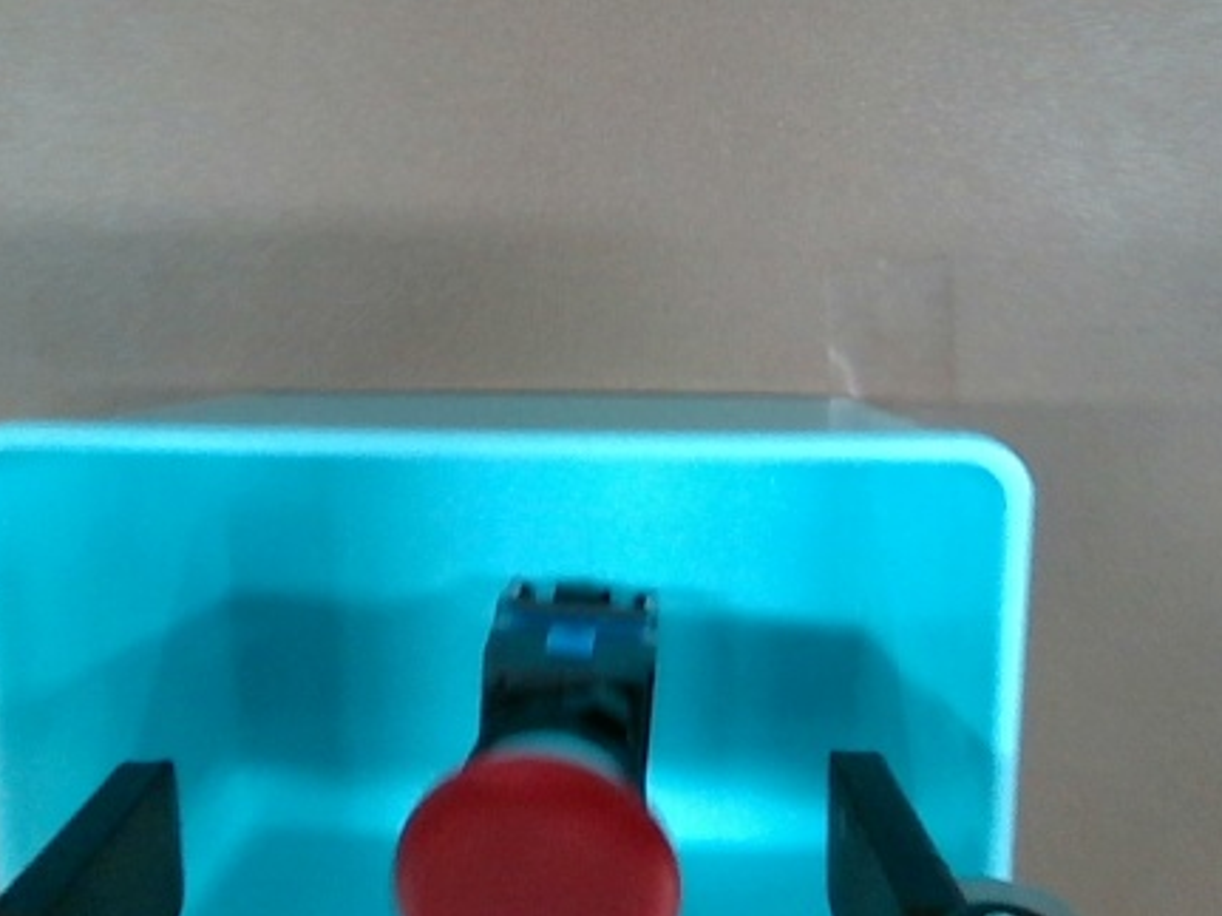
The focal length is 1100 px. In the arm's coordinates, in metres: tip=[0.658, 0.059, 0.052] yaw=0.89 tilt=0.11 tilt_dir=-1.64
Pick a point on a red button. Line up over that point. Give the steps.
Red button: at (534, 872)
Going straight down, the gripper lands at: (509, 782)
Gap right in the picture ≈ 0.007 m
Gap up in the picture ≈ 0.001 m
Picture right, in the arm's axes = (cos(yaw), sin(yaw)) = (cos(0.89), sin(0.89)) = (0.629, 0.777)
Picture up, in the arm's axes = (-sin(yaw), cos(yaw)) = (-0.777, 0.629)
Move = gap right * picture right + gap up * picture up = 0.007 * (0.629, 0.777) + 0.001 * (-0.777, 0.629) = (0.004, 0.006) m
New position = tip + move = (0.658, 0.059) + (0.004, 0.006) = (0.662, 0.065) m
Length of the move = sqrt(0.004^2 + 0.006^2) = 0.007 m
Lined up already (within 0.02 m)? 0.007 < 0.02, so yes
